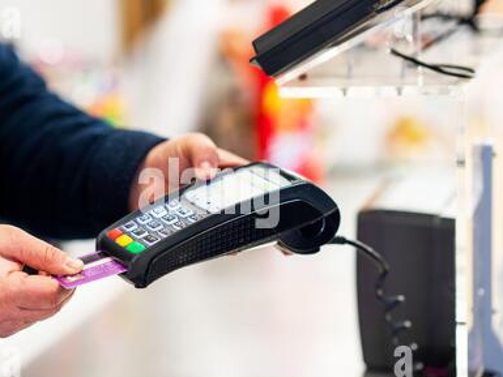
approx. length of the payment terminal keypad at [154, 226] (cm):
7
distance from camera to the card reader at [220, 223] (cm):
118
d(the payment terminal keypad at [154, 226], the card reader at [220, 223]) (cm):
5
